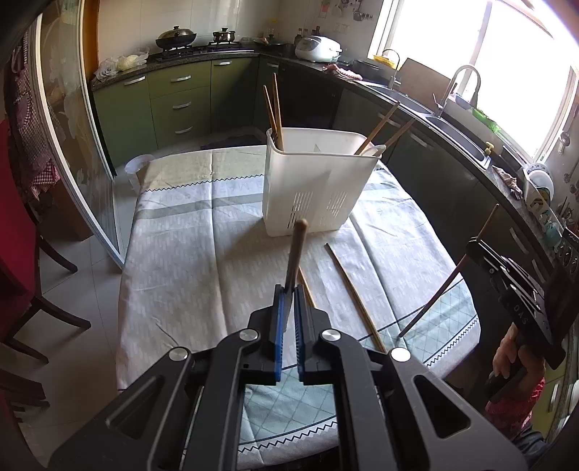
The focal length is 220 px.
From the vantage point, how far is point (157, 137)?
1.39 meters

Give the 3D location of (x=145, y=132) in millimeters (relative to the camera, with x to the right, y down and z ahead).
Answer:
(-1070, -788, 1290)

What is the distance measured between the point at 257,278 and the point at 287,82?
1.45m

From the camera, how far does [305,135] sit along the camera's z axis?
0.28 metres

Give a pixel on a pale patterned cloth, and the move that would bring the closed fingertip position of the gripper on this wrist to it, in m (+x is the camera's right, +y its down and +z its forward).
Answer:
[188, 254], offset (-0.149, -0.010, 0.181)

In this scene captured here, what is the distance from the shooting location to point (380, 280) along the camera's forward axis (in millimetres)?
336

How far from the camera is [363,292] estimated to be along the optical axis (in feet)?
1.05

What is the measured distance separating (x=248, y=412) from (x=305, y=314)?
0.21 m

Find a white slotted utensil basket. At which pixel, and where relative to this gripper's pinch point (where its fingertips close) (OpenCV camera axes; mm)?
(311, 181), offset (30, -104, 139)

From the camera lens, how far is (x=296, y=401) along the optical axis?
21.4 centimetres

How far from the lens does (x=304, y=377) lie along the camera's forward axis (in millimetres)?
65

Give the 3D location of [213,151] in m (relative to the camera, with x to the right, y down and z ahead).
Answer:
(-0.174, -0.200, 0.475)

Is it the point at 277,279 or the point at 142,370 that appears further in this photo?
the point at 277,279

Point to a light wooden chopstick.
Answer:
(297, 254)

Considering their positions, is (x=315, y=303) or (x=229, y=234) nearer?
(x=315, y=303)

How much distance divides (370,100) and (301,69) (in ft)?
1.77

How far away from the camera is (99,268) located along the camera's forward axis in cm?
92.1

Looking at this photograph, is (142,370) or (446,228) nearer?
(142,370)

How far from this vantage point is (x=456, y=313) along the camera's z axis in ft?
1.03

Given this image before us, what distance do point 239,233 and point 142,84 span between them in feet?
4.91
